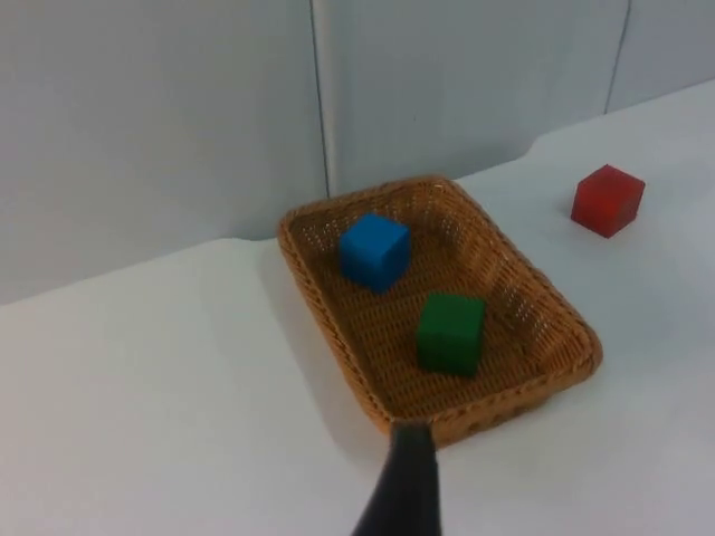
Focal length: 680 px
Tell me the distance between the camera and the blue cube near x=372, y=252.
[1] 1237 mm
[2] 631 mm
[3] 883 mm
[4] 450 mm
2
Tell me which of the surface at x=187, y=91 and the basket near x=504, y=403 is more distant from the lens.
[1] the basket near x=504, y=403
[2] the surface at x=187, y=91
2
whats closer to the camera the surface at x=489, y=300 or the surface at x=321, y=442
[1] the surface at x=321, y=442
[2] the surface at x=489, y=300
1
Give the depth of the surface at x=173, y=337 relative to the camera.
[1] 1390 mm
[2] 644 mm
2
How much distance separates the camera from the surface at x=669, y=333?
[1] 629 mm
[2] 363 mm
1
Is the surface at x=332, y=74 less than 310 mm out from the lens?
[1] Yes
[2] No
2
